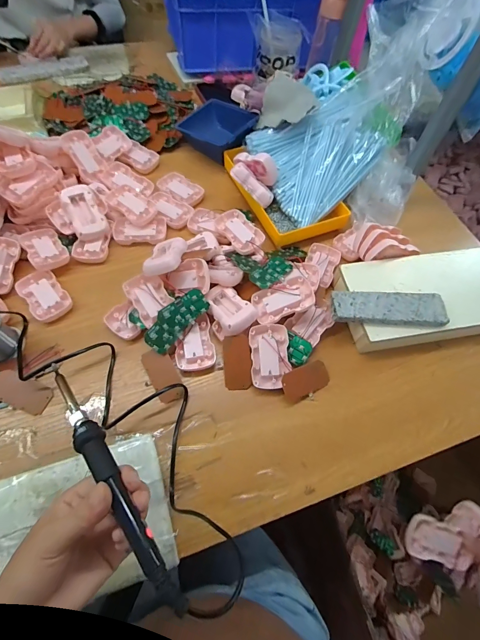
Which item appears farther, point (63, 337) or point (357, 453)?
point (63, 337)

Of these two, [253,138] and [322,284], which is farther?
[253,138]

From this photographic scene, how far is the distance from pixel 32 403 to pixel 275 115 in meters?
0.645

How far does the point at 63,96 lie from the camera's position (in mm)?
698

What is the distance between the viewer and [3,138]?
49.0 cm

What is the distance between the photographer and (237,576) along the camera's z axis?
0.404m

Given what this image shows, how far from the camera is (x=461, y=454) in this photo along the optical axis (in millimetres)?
1065

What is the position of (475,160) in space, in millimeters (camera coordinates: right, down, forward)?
(908, -613, 1209)

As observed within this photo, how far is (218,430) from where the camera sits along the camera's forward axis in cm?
40.3

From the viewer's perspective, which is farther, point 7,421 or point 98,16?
point 98,16

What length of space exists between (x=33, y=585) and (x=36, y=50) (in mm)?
1091

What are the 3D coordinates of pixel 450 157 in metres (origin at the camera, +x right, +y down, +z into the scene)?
(0.841, -0.647, 1.253)

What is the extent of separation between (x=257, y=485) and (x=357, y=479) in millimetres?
123

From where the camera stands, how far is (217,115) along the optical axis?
685mm

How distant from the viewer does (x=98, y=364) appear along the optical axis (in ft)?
1.415

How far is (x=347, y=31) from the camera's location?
0.647 m

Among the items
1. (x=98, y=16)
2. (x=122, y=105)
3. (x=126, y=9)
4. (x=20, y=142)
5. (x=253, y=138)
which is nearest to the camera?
(x=20, y=142)

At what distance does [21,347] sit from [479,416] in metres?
0.633

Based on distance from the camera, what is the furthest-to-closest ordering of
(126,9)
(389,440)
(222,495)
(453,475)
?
(126,9) > (453,475) > (389,440) > (222,495)

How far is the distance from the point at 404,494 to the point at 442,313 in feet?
2.815

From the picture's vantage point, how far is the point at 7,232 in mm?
520

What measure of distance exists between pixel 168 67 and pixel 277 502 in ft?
3.276

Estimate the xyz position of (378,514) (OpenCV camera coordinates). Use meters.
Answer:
(0.422, 0.593, 0.958)
